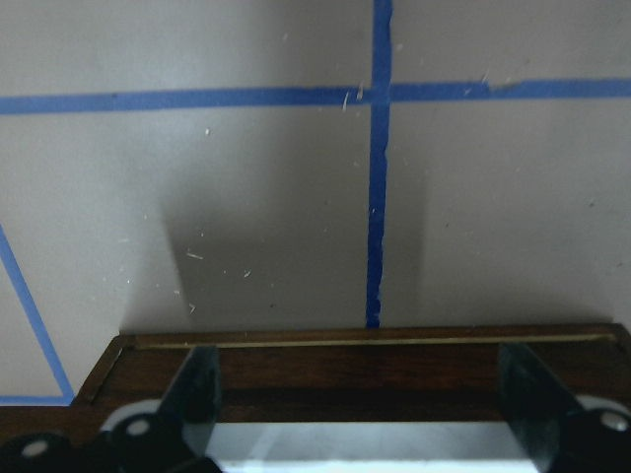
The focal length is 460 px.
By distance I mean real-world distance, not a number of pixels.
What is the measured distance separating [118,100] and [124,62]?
0.02m

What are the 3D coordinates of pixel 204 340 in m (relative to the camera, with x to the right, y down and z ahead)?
(-0.083, 0.073, 0.321)

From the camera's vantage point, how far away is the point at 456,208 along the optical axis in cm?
27.4

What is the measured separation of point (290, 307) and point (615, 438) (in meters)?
0.24

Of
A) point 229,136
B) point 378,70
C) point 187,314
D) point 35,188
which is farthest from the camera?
point 187,314

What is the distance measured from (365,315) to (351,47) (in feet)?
0.57

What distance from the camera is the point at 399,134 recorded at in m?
0.25

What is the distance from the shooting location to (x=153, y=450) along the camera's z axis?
0.09 metres

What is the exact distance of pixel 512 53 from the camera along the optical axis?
0.23 meters

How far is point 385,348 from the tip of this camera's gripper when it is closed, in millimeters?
153

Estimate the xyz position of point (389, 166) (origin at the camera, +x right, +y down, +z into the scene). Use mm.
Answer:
(38, -39, 262)

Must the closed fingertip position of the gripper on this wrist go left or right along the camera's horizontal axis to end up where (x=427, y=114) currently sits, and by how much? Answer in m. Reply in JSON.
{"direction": "right", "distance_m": 0.044}

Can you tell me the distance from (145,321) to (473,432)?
0.788ft

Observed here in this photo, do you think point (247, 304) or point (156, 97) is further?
point (247, 304)

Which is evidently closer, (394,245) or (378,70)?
(378,70)

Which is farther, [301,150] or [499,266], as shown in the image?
[499,266]

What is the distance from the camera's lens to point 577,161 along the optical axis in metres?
0.26

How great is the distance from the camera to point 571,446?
8.7cm

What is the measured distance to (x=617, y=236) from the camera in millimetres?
279

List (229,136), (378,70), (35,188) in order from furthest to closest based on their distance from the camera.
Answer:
(35,188) > (229,136) > (378,70)

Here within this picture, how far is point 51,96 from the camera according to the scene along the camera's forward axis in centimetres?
24.9

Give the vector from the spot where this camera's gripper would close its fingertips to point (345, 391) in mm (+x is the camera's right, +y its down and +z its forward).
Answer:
(2, 56, 118)

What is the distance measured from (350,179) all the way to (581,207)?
0.448 feet

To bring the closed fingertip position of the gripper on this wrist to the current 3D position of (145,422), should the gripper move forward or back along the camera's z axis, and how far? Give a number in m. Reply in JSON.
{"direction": "back", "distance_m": 0.060}

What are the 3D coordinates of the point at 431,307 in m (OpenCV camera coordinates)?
(0.073, 0.049, 0.311)

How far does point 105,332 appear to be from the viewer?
33.3 cm
